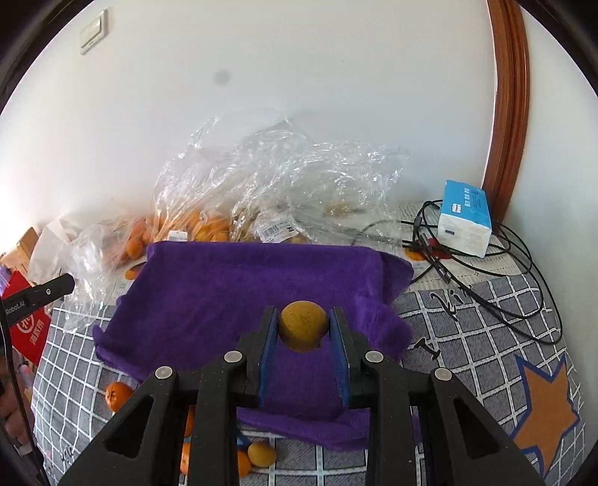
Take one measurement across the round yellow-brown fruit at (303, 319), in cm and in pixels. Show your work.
True size ~ 2.7 cm
Edge pixels: (303, 300), (303, 352)
Size in pixels = 352 - 300 = 52 px
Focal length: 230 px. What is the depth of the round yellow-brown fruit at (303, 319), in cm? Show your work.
Depth = focal length * true size / size in pixels = 230 * 2.7 / 52 = 11.9 cm
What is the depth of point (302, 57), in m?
0.26
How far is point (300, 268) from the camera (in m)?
0.29
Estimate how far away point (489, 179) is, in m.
0.36
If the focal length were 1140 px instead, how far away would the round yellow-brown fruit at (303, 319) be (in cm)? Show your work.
Depth = focal length * true size / size in pixels = 1140 * 2.7 / 52 = 59.2 cm
